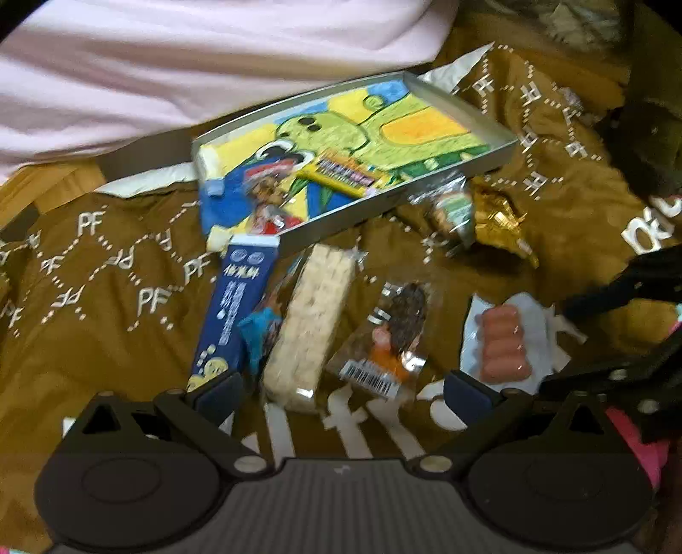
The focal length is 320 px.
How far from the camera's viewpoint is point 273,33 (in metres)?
0.315

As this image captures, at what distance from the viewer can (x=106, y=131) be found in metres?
0.278

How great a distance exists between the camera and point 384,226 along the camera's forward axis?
30.2 cm

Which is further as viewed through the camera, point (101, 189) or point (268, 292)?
point (101, 189)

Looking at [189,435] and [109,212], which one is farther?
[109,212]

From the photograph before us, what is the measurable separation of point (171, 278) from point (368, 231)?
0.200 meters

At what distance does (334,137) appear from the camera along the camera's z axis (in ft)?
1.259

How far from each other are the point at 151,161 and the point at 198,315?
0.285 metres

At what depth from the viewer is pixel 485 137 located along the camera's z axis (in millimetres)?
350

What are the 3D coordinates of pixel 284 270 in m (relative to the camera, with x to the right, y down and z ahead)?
(-0.049, -0.021, 0.262)

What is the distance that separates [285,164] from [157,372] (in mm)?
270

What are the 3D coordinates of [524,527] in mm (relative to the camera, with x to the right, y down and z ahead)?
(28, 37, 34)

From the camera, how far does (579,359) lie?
0.548 ft

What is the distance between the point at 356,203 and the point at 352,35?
0.335m

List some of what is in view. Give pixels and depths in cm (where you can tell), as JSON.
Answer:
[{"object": "brown blanket", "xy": [106, 298], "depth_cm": 23.4}, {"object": "blue stick pack", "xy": [232, 311], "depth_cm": 22.1}, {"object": "rice bar", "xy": [311, 328], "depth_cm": 21.1}, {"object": "clear barcode packet", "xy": [388, 341]}]

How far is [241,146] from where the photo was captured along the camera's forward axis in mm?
392

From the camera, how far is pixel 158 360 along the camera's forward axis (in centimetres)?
21.9

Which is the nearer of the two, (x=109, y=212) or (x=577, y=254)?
(x=577, y=254)
